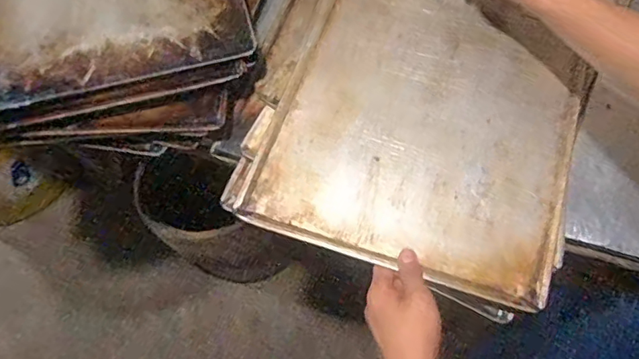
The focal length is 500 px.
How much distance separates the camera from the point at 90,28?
23.97 inches

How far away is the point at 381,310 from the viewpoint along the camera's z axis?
0.47m

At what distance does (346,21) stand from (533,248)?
346 millimetres

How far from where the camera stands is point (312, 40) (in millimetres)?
612

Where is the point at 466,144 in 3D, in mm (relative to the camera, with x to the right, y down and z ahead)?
(168, -39, 551)

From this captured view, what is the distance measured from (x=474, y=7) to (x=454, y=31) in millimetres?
47

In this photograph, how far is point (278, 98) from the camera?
1.931 feet

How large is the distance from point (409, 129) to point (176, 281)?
1.09 metres

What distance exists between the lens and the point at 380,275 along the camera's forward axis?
0.50 m

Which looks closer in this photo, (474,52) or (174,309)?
(474,52)

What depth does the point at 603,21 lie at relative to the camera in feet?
1.47

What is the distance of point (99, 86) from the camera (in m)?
0.59

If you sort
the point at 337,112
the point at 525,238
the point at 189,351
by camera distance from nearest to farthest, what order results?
the point at 525,238 < the point at 337,112 < the point at 189,351

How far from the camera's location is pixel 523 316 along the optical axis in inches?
19.16

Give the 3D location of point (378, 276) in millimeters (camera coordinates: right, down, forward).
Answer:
(61, 95, 502)

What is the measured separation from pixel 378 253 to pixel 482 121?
19.4 centimetres

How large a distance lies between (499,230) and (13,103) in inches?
20.80

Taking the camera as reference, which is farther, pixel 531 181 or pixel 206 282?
pixel 206 282

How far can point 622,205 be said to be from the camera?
1.820 ft

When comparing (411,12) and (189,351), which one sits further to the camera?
(189,351)

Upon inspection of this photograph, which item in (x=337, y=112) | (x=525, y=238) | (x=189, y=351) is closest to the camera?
(x=525, y=238)

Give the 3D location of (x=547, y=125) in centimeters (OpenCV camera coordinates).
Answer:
(26.2, -6.1, 54.2)

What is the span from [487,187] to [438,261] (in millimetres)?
98
